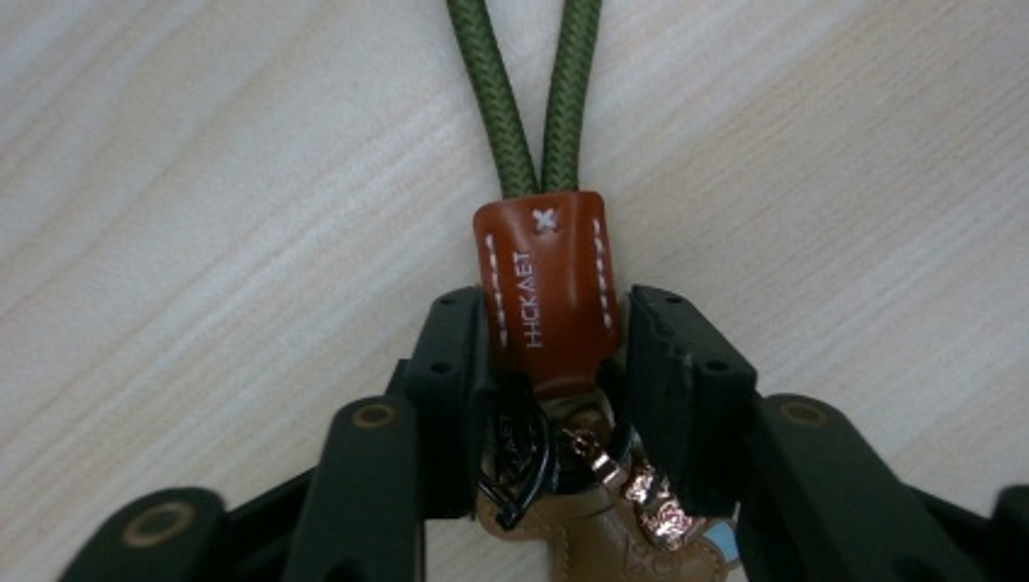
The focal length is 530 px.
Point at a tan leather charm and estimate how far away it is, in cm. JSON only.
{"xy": [542, 234], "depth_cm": 9.8}
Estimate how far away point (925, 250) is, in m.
0.111
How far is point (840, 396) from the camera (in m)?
0.115
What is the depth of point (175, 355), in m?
0.111
